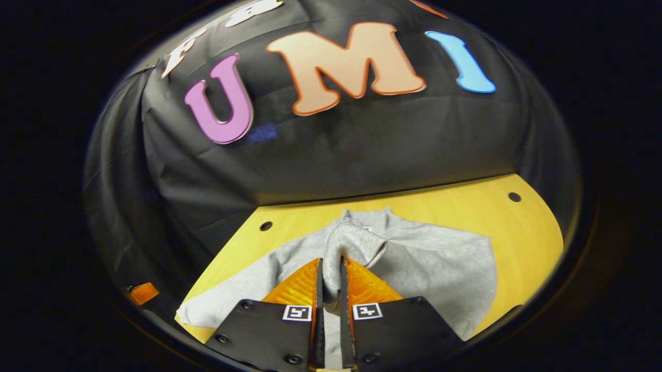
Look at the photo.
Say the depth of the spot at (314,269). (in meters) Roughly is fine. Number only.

0.12

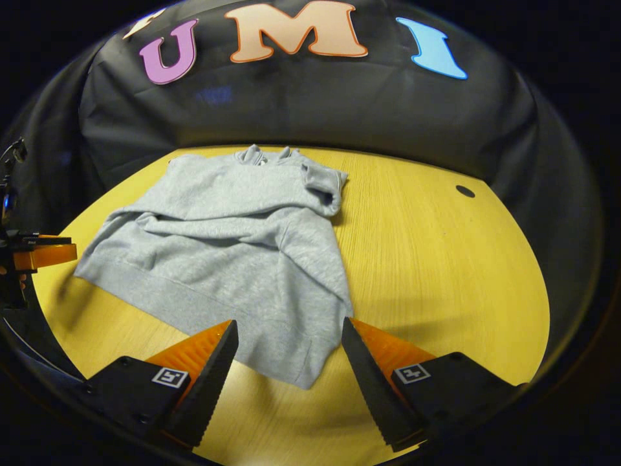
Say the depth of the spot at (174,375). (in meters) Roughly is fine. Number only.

0.05

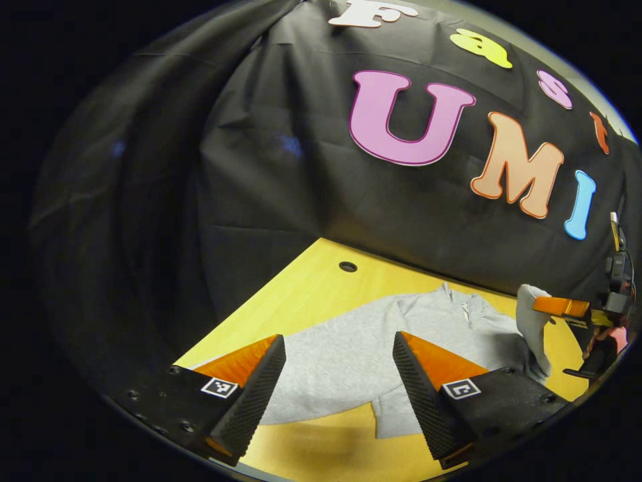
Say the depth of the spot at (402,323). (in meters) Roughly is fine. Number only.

0.37

